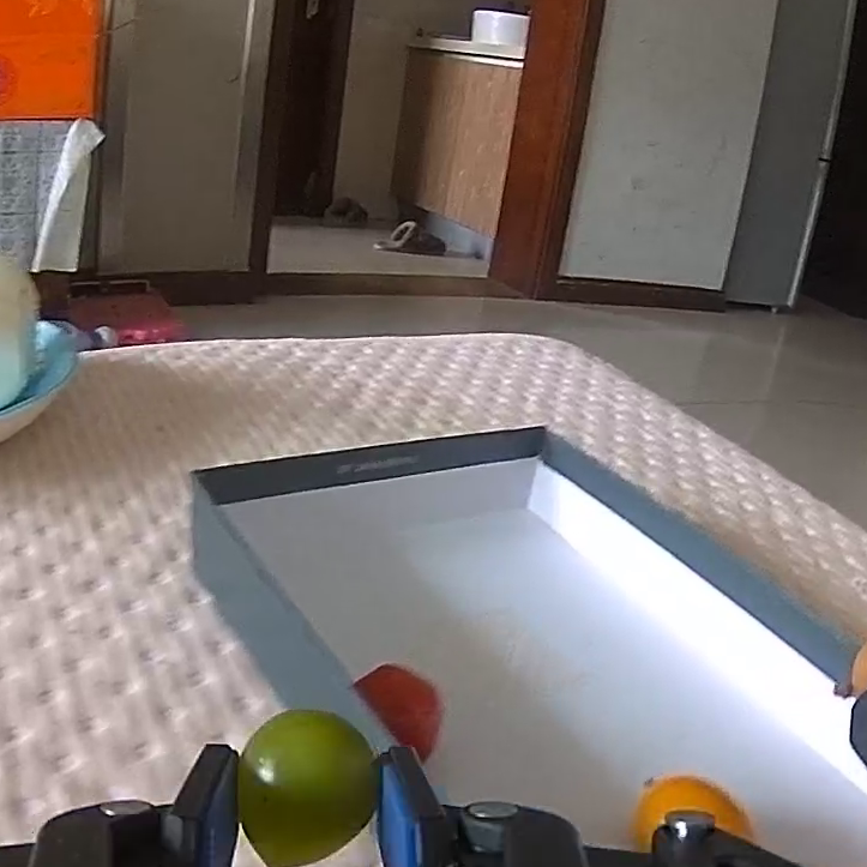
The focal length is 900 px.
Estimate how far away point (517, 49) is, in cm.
267.4
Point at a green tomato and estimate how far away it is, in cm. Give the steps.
Location: (308, 789)
Opposite edges: (299, 709), (313, 861)
Apparent span = sqrt((313 - 299)^2 + (861 - 709)^2) = 153 px
Physical span: about 2.6 cm
Distance = focal length * physical span / apparent span = 900 * 2.6 / 153 = 15.3 cm
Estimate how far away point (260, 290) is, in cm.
230.6
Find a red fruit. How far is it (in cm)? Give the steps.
Location: (402, 692)
Opposite edges: (377, 667), (435, 739)
Apparent span = sqrt((435 - 377)^2 + (739 - 667)^2) = 92 px
Physical span: about 2.7 cm
Distance = focal length * physical span / apparent span = 900 * 2.7 / 92 = 26.4 cm
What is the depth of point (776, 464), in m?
1.86
